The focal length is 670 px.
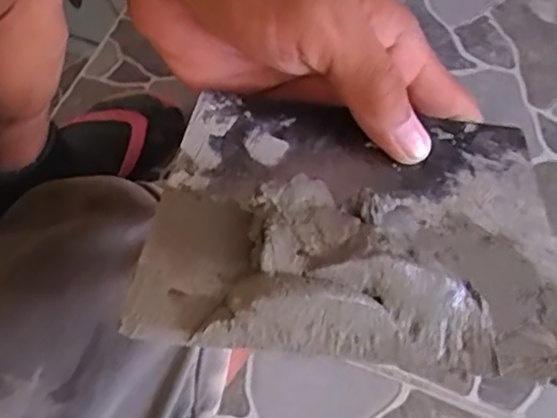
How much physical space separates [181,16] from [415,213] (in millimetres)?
107

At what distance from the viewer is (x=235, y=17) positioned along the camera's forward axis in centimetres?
21.4

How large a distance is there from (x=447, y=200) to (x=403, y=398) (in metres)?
0.25

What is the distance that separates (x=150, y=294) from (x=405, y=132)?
102 millimetres

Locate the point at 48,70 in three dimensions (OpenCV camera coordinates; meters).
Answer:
(-0.150, -0.091, 0.439)

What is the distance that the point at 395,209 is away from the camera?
0.23 metres

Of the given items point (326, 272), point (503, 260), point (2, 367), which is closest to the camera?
point (326, 272)

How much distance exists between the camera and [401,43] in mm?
230

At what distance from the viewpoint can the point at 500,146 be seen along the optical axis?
9.69 inches

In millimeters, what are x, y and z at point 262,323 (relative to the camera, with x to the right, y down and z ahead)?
(-5, 34, 202)

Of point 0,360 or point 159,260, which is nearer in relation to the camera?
point 159,260

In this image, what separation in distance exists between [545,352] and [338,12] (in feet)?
0.41

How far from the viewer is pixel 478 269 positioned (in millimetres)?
223

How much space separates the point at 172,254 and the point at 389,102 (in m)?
0.09

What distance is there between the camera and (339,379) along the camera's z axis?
1.475 feet

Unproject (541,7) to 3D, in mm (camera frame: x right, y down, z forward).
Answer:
(251, -192, 627)

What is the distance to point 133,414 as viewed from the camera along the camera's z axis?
0.33 meters

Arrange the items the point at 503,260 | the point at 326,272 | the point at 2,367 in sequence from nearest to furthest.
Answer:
the point at 326,272 < the point at 503,260 < the point at 2,367

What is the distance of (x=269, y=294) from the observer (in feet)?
0.64

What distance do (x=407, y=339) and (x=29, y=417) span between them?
0.19 m

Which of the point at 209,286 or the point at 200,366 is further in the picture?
the point at 200,366

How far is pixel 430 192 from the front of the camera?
0.776 ft

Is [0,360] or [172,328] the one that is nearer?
[172,328]
